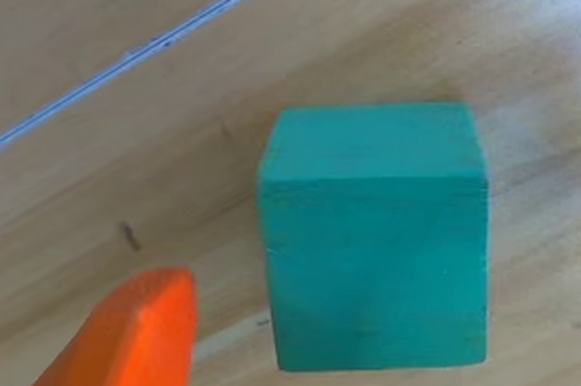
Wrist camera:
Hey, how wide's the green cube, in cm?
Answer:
3.9
